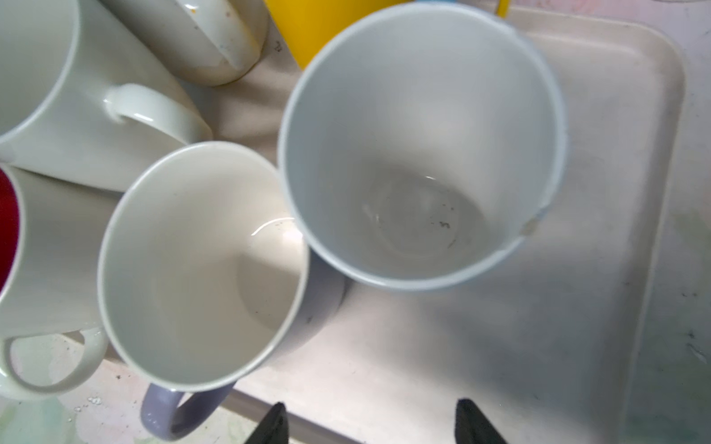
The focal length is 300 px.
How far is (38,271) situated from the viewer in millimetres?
138

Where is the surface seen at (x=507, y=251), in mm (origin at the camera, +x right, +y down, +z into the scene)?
(40, 7, 77)

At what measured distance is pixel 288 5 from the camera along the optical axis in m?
0.13

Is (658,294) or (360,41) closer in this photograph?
(360,41)

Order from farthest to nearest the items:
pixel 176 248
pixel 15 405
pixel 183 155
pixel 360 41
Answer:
pixel 15 405 > pixel 176 248 > pixel 183 155 > pixel 360 41

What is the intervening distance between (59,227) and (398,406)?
193mm

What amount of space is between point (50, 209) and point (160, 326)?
74mm

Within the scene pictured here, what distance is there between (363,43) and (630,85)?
184mm

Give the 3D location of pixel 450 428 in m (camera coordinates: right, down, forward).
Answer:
(0.054, 0.109, 0.162)

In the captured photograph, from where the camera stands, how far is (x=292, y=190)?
0.09 m

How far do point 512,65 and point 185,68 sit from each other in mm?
189

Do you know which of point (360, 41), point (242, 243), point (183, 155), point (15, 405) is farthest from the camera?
point (15, 405)

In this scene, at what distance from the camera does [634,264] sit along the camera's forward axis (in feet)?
0.53

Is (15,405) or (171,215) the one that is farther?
(15,405)

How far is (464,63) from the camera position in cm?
10.3

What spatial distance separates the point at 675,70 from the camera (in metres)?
0.18

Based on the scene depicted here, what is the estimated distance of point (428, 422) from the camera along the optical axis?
16.7cm

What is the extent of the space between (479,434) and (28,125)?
18.3cm

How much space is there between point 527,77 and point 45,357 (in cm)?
34.3

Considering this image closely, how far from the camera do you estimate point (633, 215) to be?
166 millimetres

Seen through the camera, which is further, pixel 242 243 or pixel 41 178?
pixel 242 243

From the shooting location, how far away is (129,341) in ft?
0.38

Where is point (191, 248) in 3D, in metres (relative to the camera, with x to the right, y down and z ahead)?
(-0.084, 0.013, 0.157)
